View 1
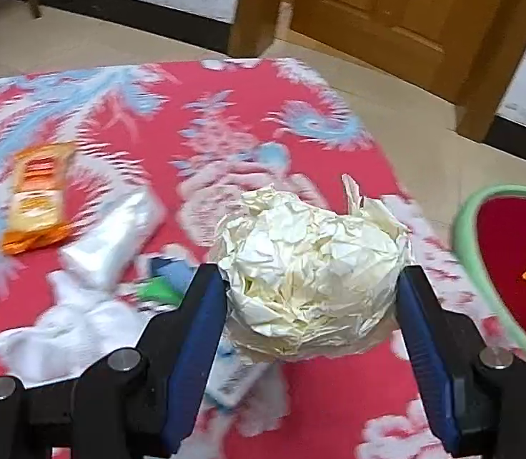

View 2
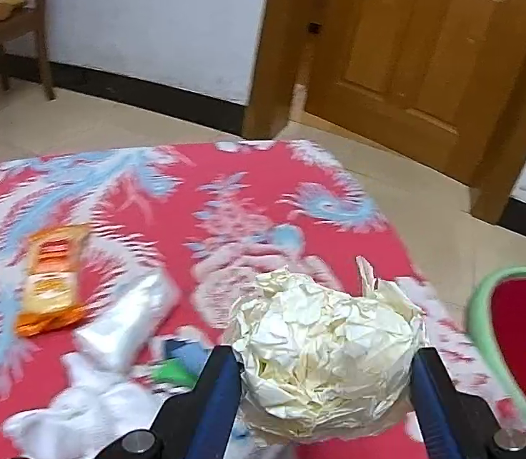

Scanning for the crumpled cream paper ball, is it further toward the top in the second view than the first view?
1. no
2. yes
1
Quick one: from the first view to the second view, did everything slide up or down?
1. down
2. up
1
